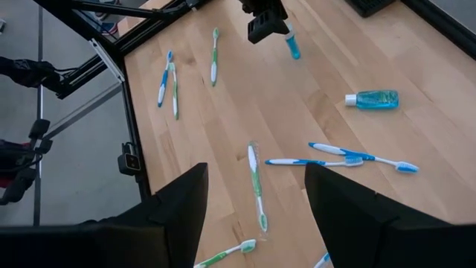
- In which direction and by how much should the end effector translate sideways to align with the blue-and-white toothbrush at column 352, row 161? (in meters) Roughly is fine.
- Right: 0.20 m.
- What is the depth value of the blue-and-white toothbrush at column 352, row 161? (in meters) Roughly is fine.
- 0.44 m.
